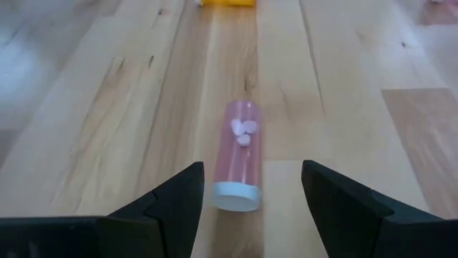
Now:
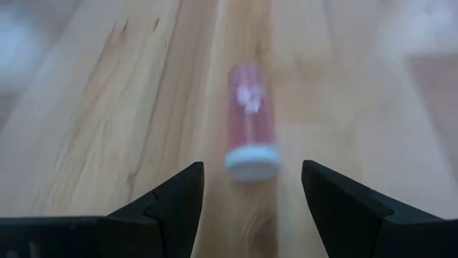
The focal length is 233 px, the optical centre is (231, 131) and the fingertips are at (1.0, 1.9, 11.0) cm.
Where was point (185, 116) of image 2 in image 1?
[177, 152]
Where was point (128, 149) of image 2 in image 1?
[122, 185]
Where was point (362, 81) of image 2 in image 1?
[345, 116]
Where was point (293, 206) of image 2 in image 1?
[276, 240]
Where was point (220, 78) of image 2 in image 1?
[210, 113]
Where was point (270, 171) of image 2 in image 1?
[254, 208]
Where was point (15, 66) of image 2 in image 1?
[17, 99]
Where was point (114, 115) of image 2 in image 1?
[109, 153]
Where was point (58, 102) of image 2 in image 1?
[56, 138]
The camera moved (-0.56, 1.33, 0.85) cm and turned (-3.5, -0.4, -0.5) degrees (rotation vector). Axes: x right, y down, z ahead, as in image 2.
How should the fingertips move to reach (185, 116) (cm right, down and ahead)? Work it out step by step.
Same point in image 1: (177, 152)
Lens distortion: small
Corrected for the turn = (177, 152) rotated by (3.5, 0.4, 0.5) degrees = (179, 137)
Shift in y = 137 - 116 = 21 px
Pixels from centre = 137 - 131 = 6 px
Depth = (focal length * move down - pixels from centre * move ahead) / shift = (233 * 1.33 - 6 * 0.85) / 21 = (309.89 - 5.1) / 21 = 304.79 / 21 = 14.5 cm
Right of the camera = (x - centre x) * depth / focal length = (185 - 231) * 14.5 / 233 = -2.9 cm
Down from the camera = (y - centre y) * depth / focal length = (116 - 131) * 14.5 / 233 = -0.9 cm
Offset = (right, down, depth) - fingertips = (-2.9, -0.9, 14.5) - (1.0, 1.9, 11.0) = (-3.9, -2.8, 3.5) cm
Between the fingers? no
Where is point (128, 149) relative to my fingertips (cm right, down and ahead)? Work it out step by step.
Same point in image 1: (122, 185)
Lens distortion: small
Corrected for the turn = (122, 185) rotated by (3.5, 0.4, 0.5) degrees = (125, 169)
Shift in y = 169 - 149 = 20 px
Pixels from centre = 169 - 131 = 38 px
Depth = (focal length * move down - pixels from centre * move ahead) / shift = (233 * 1.33 - 38 * 0.85) / 20 = (309.89 - 32.3) / 20 = 277.59 / 20 = 13.9 cm
Right of the camera = (x - centre x) * depth / focal length = (128 - 231) * 13.9 / 233 = -6.1 cm
Down from the camera = (y - centre y) * depth / focal length = (149 - 131) * 13.9 / 233 = 1.1 cm
Offset = (right, down, depth) - fingertips = (-6.1, 1.1, 13.9) - (1.0, 1.9, 11.0) = (-7.1, -0.8, 2.9) cm
Between the fingers? no
